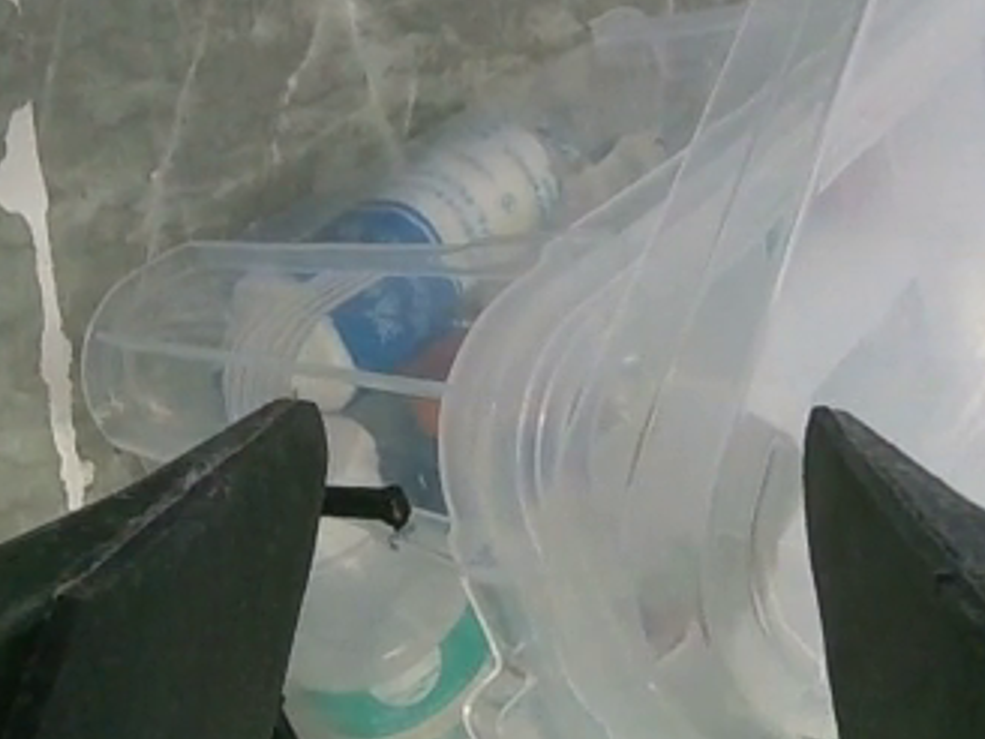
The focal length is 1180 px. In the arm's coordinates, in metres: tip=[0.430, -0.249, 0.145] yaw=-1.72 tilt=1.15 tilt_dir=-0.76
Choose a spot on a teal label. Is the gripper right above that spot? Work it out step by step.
Teal label: at (403, 683)
Spot straight below the gripper: (532, 428)
Offset right in the image ≈ 0.044 m (as if seen from straight overhead; perspective puts the point's pixel left of the landing spot)
Offset up in the image ≈ -0.066 m
Image right, in the arm's axes = (cos(yaw), sin(yaw)) = (cos(-1.72), sin(-1.72)) = (-0.149, -0.989)
Image up, in the arm's axes = (-sin(yaw), cos(yaw)) = (0.989, -0.149)
Move = offset right × image right + offset up × image up = 0.044 × (-0.149, -0.989) + (-0.066) × (0.989, -0.149) = (-0.072, -0.034) m
New position = tip + move = (0.430, -0.249) + (-0.072, -0.034) = (0.358, -0.283) m
Distance to move = √((-0.072)² + (-0.034)²) = 0.080 m
Lined up (within 0.02 m)? 0.080 ≥ 0.02, so no
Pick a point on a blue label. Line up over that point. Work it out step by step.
Blue label: at (415, 205)
Spot straight below the gripper: (532, 428)
Offset right in the image ≈ 0.064 m (as if seen from straight overhead; perspective puts the point's pixel left of the landing spot)
Offset up in the image ≈ 0.035 m
Image right, in the arm's axes = (cos(yaw), sin(yaw)) = (cos(-1.72), sin(-1.72)) = (-0.149, -0.989)
Image up, in the arm's axes = (-sin(yaw), cos(yaw)) = (0.989, -0.149)
Move = offset right × image right + offset up × image up = 0.064 × (-0.149, -0.989) + 0.035 × (0.989, -0.149) = (0.025, -0.069) m
New position = tip + move = (0.430, -0.249) + (0.025, -0.069) = (0.455, -0.318) m
Distance to move = √(0.025² + (-0.069)²) = 0.073 m
Lined up before moving (within 0.02 m)? 0.073 ≥ 0.02, so no
